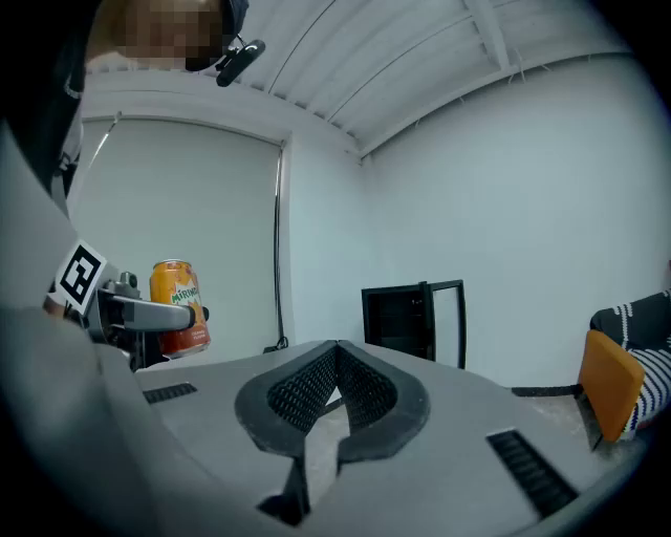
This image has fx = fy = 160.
Going straight from the black fridge at x=414, y=321 to point x=401, y=196 covers 1316 mm.
The camera sees the black fridge at x=414, y=321 at a depth of 909 mm.
Seen from the camera, of point x=197, y=206 and point x=405, y=198 the further one is point x=405, y=198.
Relative to the camera, point x=281, y=164 sits at a depth of 1383 mm.
